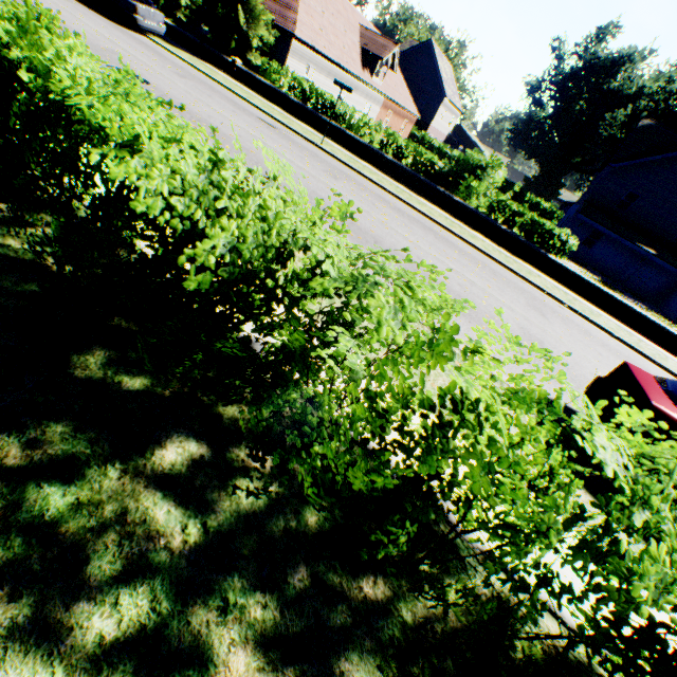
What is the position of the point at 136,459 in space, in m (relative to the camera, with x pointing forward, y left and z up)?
(2.34, 1.39, -0.84)

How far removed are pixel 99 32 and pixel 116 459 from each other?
1857 centimetres

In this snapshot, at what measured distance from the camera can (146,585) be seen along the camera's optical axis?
1.88m

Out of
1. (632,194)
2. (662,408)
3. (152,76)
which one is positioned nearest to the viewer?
(662,408)

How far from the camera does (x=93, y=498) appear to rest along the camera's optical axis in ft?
6.79

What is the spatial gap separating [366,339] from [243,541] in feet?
5.62

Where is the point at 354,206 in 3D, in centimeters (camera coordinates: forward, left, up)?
(1000, -48, 389)

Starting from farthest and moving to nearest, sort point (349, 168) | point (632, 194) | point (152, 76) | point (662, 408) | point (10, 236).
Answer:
1. point (632, 194)
2. point (349, 168)
3. point (152, 76)
4. point (662, 408)
5. point (10, 236)

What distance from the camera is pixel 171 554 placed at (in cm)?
203

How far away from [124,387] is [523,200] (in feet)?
206

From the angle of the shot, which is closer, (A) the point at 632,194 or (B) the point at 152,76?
(B) the point at 152,76

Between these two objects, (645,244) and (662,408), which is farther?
(645,244)

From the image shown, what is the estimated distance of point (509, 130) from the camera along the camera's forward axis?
70.1m

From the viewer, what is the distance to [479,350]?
7.43 ft

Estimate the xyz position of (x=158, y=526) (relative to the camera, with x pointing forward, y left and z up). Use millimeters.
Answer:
(2105, 1122, -1168)

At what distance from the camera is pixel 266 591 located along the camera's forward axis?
209 centimetres

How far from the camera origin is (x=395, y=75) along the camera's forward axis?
119 feet

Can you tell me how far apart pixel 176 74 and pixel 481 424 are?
57.9ft

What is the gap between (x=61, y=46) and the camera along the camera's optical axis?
3098 mm

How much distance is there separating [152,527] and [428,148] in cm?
5109

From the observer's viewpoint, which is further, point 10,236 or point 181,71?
point 181,71

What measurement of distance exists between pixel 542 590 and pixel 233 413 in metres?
3.00

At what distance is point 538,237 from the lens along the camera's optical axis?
50.9 ft
